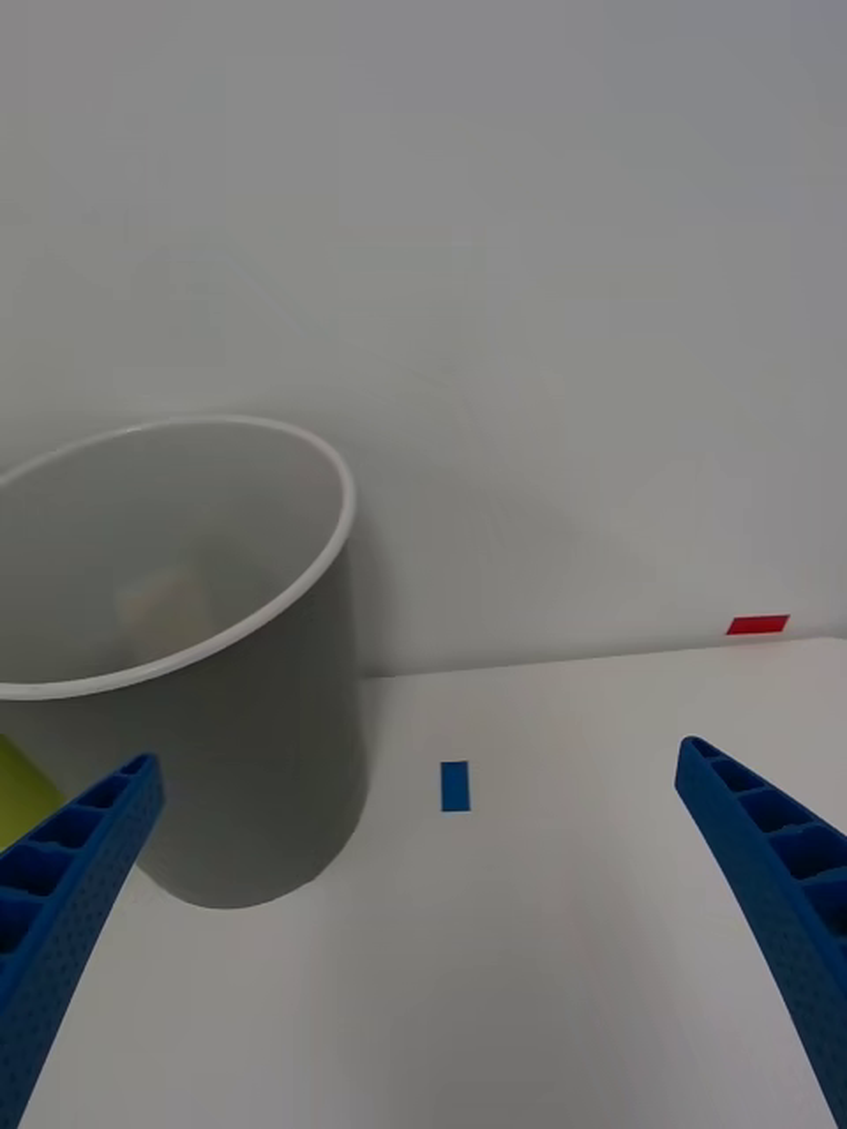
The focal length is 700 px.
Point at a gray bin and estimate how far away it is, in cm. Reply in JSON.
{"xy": [265, 759], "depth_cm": 32.2}
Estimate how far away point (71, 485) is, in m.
0.39
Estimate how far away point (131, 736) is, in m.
0.27
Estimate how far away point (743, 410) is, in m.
0.41
